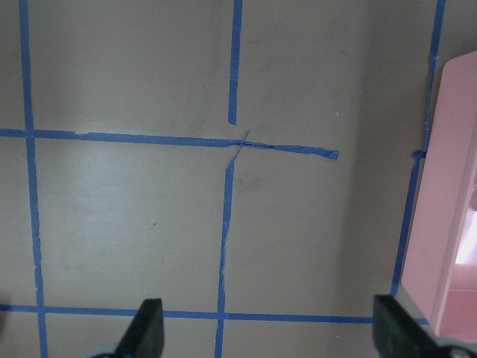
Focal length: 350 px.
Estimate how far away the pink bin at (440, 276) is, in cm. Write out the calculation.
Real size ≈ 28.3 cm
Edge pixels: (439, 91), (439, 335)
Size in the image = 335 − 91 = 244 px
Distance from the camera = focal length × real size / size in the image = 350 × 28.3 / 244 = 40.6 cm
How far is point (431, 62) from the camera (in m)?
0.413
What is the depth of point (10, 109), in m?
0.410
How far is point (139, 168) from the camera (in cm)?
42.9
